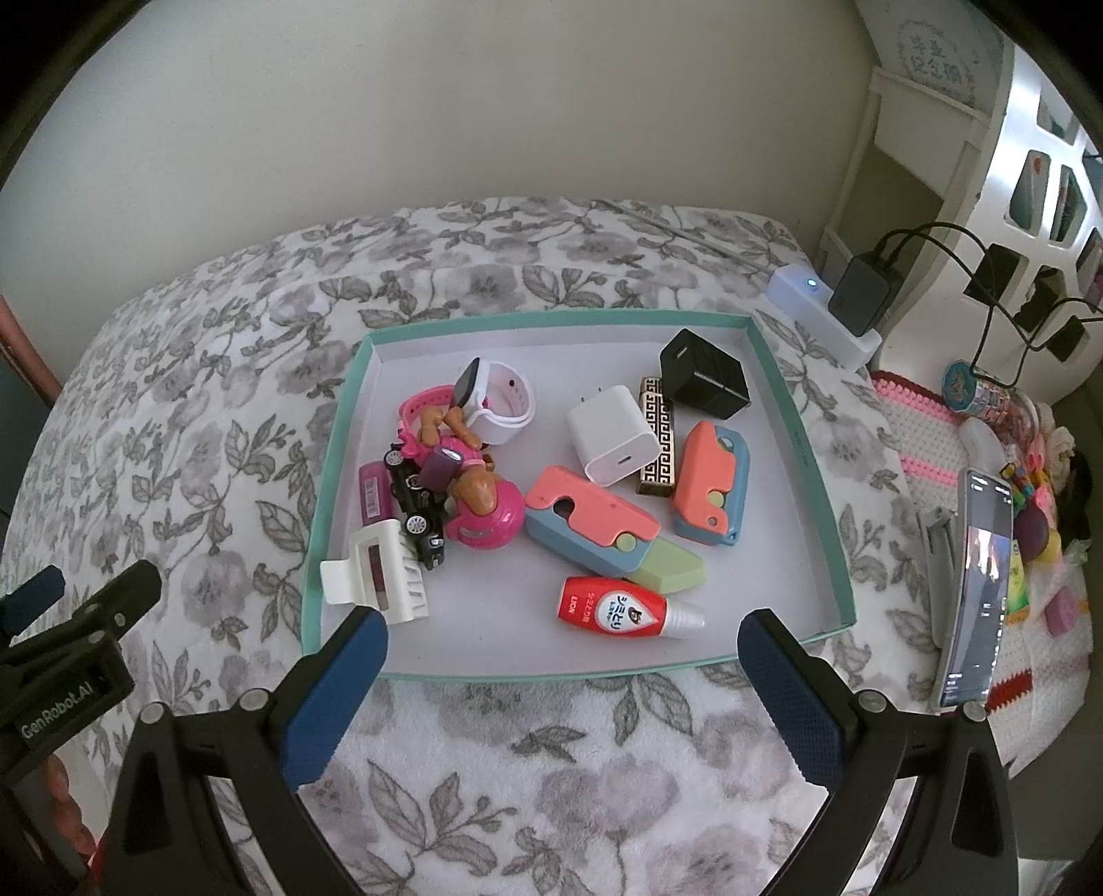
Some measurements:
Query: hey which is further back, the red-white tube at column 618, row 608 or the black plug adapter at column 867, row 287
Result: The black plug adapter, it's more distant.
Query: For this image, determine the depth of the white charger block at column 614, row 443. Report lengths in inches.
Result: It's about 8.7 in away.
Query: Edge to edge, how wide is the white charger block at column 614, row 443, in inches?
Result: About 1.6 in, judging by the image.
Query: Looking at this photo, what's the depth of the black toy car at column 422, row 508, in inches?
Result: Somewhere near 8.3 in.
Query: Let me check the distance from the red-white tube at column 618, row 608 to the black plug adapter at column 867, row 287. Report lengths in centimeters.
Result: 30.9 cm or so.
